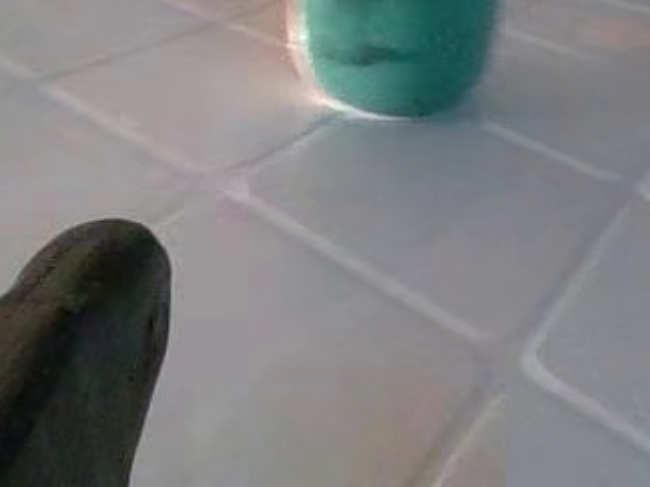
Query: distance camera the surface at (618, 143)
[A] 137 millimeters
[B] 29 millimeters
[C] 63 millimeters
[D] 299 millimeters
Result: D
Query: What's the camera depth reading for the surface at (614, 245)?
[A] 238 millimeters
[B] 351 millimeters
Result: A
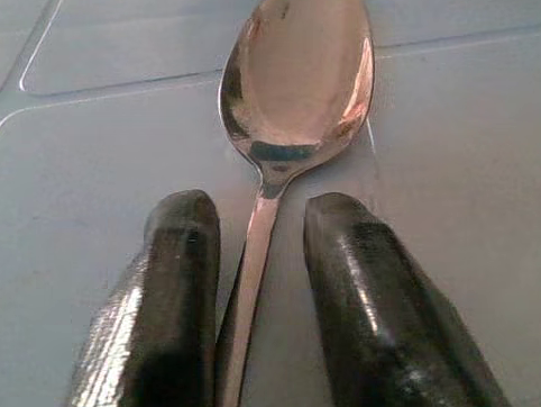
Query: distance camera the metal spoon at (296, 65)
[A] 183 millimeters
[B] 129 millimeters
Result: B
Query: What's the camera depth reading for the surface at (395, 188)?
[A] 107 millimeters
[B] 52 millimeters
Result: A
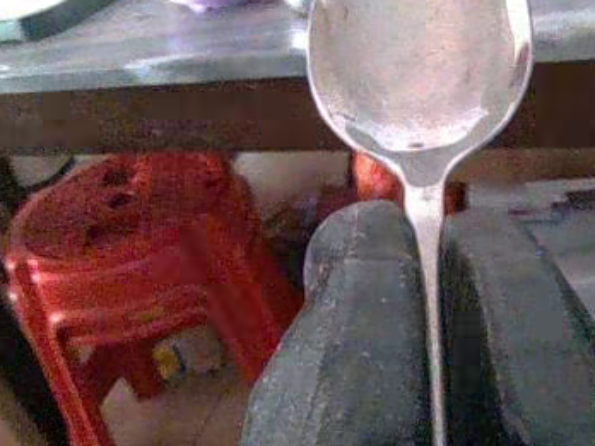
Query: distance camera the surface at (525, 69)
[A] 49 millimeters
[B] 113 millimeters
[C] 32 millimeters
[D] 74 millimeters
Result: B
Query: What's the camera depth reading for the upright spoon at (418, 7)?
[A] 58 millimeters
[B] 29 millimeters
[C] 117 millimeters
[D] 15 millimeters
Result: C
